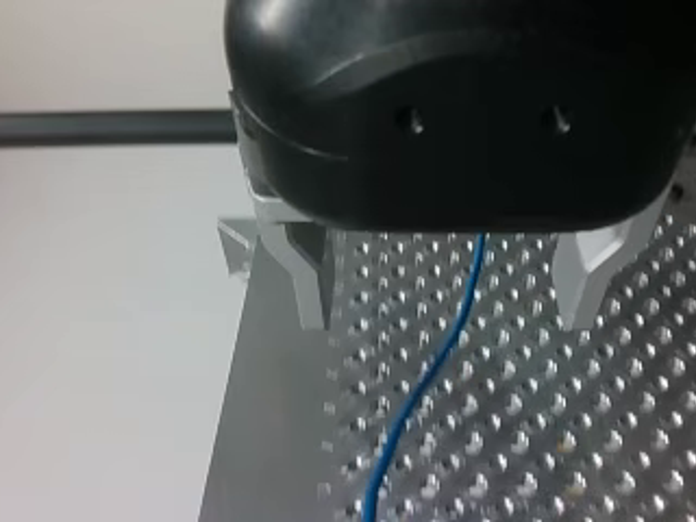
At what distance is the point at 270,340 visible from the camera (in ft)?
1.094

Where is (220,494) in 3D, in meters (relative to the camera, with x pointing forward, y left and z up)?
(0.274, 0.052, -0.096)

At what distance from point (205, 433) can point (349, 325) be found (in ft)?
0.281

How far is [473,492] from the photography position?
264mm

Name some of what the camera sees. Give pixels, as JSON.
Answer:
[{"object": "cable", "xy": [442, 359]}]

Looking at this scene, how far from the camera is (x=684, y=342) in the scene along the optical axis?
1.026ft

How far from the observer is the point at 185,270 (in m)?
0.401

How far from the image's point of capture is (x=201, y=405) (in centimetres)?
32.5

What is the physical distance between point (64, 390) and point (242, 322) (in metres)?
0.093

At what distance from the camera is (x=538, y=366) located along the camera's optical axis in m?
0.309

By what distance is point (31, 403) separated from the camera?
1.104 feet

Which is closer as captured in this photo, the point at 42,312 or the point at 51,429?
the point at 51,429

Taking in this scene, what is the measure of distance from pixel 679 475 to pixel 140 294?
11.52 inches

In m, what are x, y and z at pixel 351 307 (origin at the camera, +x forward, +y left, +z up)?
(0.346, -0.002, -0.025)

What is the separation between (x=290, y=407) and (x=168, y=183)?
22.8cm

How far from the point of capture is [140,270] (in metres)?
0.403

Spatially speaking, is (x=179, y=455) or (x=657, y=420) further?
(x=179, y=455)

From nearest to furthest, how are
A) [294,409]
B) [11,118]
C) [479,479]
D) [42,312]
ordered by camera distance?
[479,479], [294,409], [42,312], [11,118]
